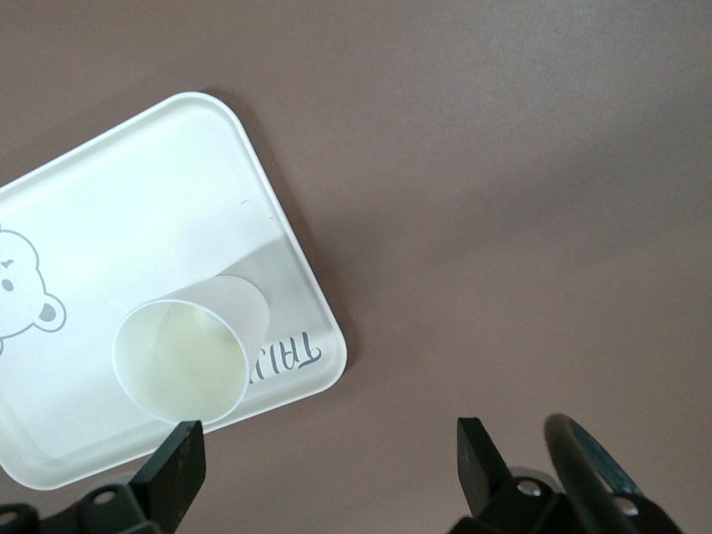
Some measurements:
Going sideways, which direction moves the gripper away from the cup located at (171, 383): right or left?
a) left
b) right
Answer: b
Does the tray located at (164, 205) lie to the left of the claw here?
a) Yes
b) No
Answer: a
In the image, should the tray located at (164, 205) move up or down to reach the cup located at (171, 383)?
a) down
b) up
Answer: a
